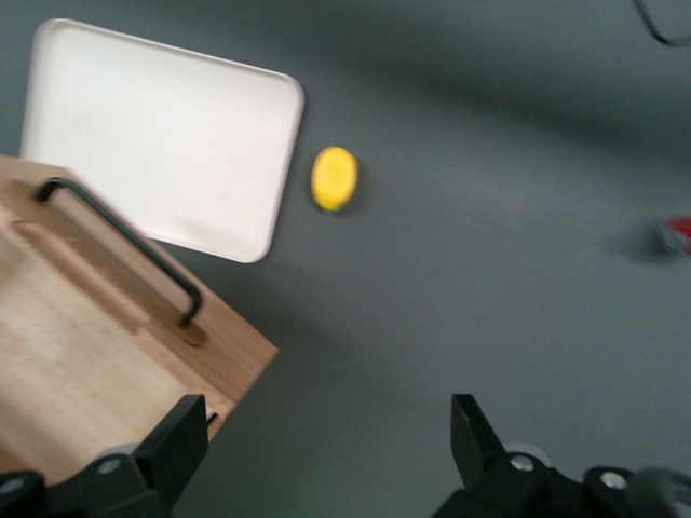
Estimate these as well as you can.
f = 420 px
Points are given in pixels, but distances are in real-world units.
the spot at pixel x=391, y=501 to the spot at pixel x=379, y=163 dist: 52.3 cm
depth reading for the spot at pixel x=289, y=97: 57.9 cm
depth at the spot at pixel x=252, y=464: 65.9 cm
